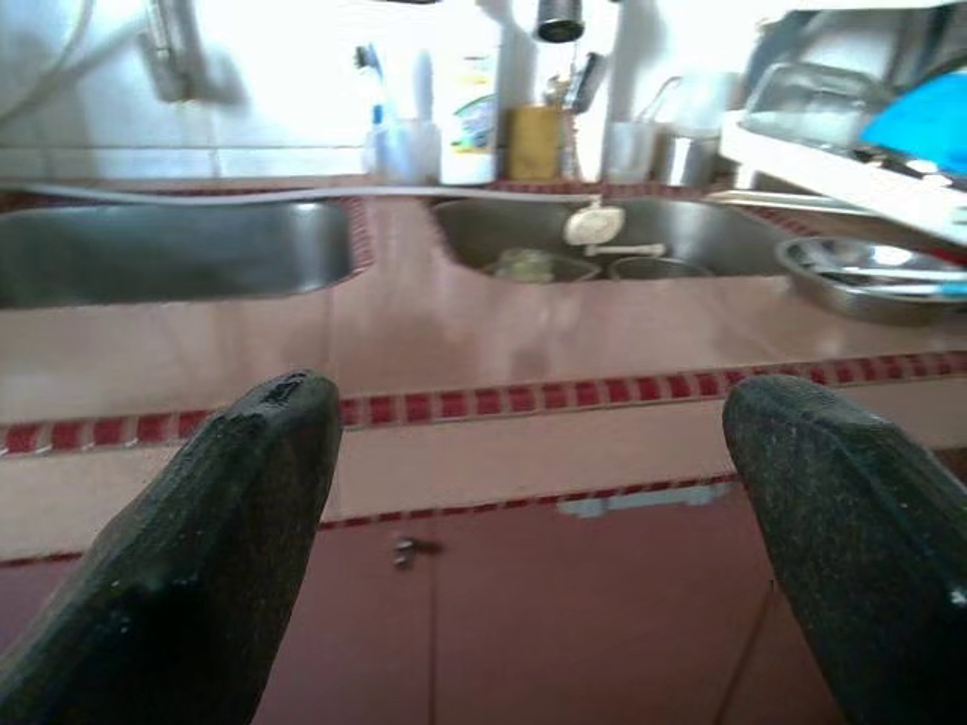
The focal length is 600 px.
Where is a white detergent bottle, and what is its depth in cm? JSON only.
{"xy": [469, 46], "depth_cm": 69.6}
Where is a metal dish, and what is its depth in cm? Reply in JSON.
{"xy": [843, 295], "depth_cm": 45.3}
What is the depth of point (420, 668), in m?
0.528
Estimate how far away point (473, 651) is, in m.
0.533
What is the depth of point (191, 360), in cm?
35.9
